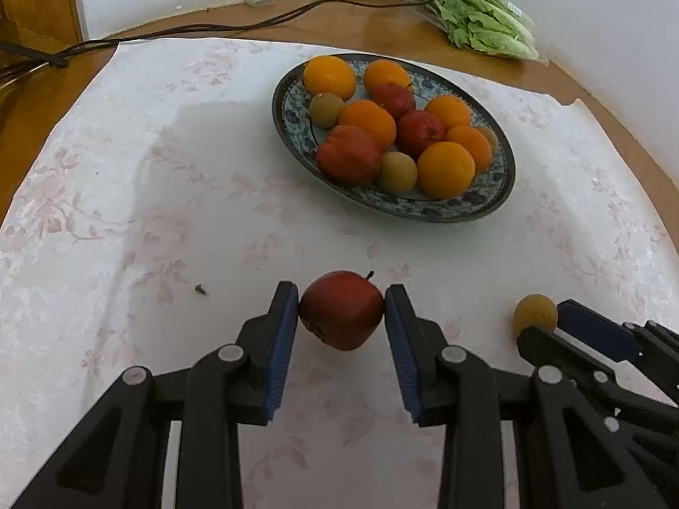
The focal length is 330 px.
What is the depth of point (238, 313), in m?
0.133
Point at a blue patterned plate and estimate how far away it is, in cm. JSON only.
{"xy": [491, 187], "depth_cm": 19.8}
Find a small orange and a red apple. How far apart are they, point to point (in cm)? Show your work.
Small orange: at (444, 165), depth ≈ 16.9 cm
Red apple: at (341, 306), depth ≈ 10.8 cm
Difference across the image ≈ 8.0 cm
Depth difference = 16.9 − 10.8 = 6.1 cm
Straight-line distance = √(difference across the image² + depth difference²) = √(8.0² + 6.1²) = 10.1 cm
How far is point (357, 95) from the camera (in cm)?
24.0
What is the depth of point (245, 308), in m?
0.135
